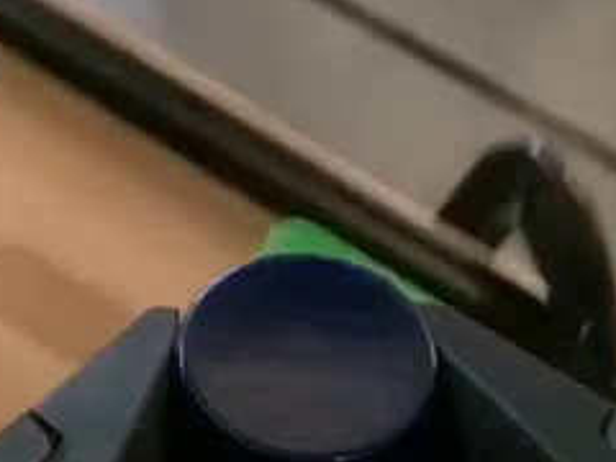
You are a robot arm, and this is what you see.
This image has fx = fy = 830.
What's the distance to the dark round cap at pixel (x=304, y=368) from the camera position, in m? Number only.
0.087
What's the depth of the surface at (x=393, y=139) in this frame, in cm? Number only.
165.6
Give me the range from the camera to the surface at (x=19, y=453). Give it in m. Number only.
0.064
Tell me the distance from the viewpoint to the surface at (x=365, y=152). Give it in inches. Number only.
63.2
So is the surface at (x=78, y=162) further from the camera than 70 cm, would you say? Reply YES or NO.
NO
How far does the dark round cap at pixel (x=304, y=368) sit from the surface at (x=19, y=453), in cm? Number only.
3.2
